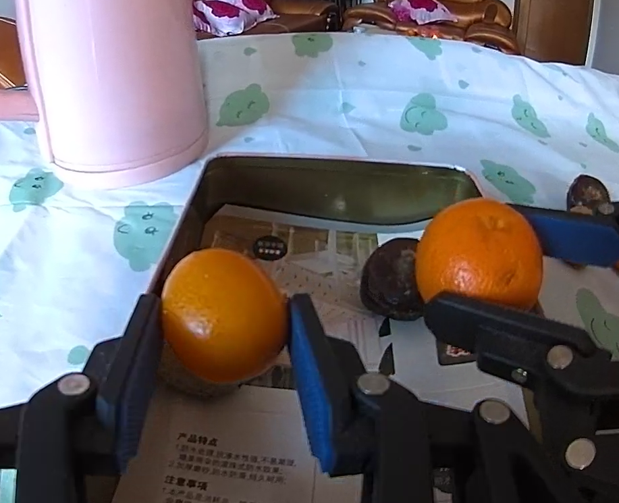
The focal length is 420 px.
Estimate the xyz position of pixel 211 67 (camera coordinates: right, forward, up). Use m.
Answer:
(-0.093, 0.372, 0.182)

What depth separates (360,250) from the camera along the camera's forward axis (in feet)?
0.749

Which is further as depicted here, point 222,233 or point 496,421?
point 222,233

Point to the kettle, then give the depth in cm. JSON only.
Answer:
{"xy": [115, 24], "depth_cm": 20.7}

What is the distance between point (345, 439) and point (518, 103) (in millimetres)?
458

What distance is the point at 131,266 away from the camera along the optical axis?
0.208 meters

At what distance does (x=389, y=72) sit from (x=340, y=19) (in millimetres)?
3386

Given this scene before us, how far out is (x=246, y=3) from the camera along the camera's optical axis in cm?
254.1

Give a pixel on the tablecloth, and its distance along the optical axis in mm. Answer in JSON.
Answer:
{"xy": [370, 117], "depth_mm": 374}

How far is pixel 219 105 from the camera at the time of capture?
365 mm

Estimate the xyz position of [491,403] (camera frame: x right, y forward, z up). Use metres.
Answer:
(0.040, 0.077, -0.032)

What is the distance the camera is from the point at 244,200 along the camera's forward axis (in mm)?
235

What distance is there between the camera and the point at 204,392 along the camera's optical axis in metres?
0.152

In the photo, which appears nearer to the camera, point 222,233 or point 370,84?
point 222,233

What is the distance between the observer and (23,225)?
0.725 ft

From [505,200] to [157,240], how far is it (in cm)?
23.9

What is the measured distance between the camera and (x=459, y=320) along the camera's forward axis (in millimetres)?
115

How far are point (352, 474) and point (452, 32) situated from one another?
3.417 m

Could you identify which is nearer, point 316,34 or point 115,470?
point 115,470
